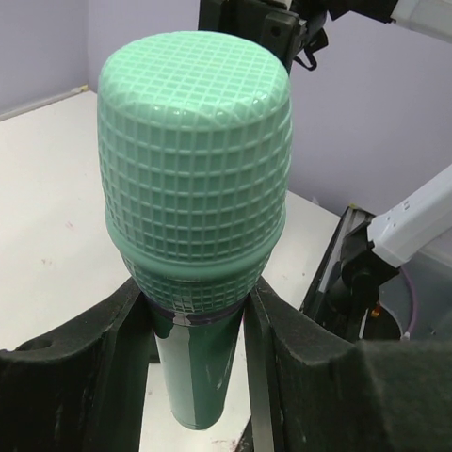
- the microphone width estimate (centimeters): 4.2
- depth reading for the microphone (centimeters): 5.9
